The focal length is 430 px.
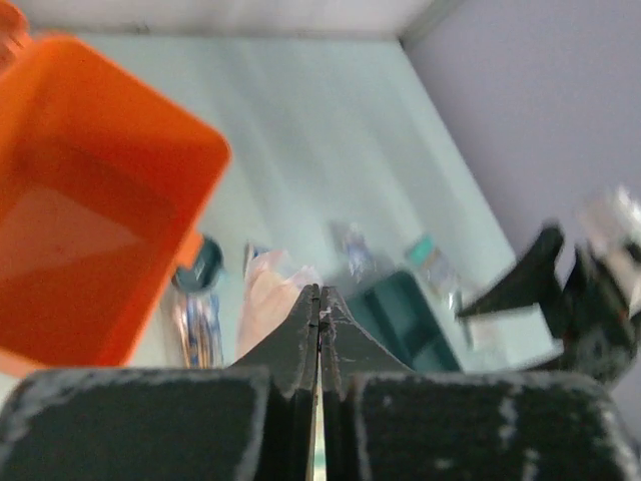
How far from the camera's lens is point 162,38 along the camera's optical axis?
0.52 meters

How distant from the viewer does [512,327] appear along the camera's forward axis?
72.8 cm

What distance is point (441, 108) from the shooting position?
868 millimetres

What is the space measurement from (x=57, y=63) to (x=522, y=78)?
2.389 feet

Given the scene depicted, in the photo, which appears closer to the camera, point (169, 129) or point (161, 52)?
point (169, 129)

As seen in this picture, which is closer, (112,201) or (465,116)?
(112,201)

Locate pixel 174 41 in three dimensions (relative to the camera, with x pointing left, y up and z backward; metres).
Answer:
(0.180, 0.245, -0.531)

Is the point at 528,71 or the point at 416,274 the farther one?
the point at 528,71

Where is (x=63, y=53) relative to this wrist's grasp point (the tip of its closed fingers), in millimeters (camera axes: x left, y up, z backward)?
(190, 157, -168)

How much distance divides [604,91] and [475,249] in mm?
324

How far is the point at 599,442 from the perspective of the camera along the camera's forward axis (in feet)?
0.10

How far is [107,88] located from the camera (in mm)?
340

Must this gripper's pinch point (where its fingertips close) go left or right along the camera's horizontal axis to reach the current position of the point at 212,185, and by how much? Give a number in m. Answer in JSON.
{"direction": "left", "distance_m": 0.086}

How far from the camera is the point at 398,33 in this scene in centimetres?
85.0

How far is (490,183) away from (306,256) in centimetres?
49.6

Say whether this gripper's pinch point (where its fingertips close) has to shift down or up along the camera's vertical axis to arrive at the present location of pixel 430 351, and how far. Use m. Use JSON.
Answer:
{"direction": "down", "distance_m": 0.133}

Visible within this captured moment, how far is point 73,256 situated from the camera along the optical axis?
1.233ft

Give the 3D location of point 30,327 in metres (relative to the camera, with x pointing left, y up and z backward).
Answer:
(0.229, -0.068, -0.340)

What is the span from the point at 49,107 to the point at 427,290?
507 mm

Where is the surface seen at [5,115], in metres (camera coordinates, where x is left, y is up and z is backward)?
(0.228, 0.090, -0.311)

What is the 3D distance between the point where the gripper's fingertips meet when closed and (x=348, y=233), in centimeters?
43.5

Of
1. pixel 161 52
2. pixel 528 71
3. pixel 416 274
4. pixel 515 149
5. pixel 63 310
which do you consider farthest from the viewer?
pixel 515 149

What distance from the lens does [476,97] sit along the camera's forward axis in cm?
83.0

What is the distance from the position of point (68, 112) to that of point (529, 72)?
2.370ft

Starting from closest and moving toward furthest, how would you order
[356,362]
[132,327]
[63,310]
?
[356,362]
[132,327]
[63,310]

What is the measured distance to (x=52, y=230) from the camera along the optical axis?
1.225ft

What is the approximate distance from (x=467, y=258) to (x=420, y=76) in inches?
15.56
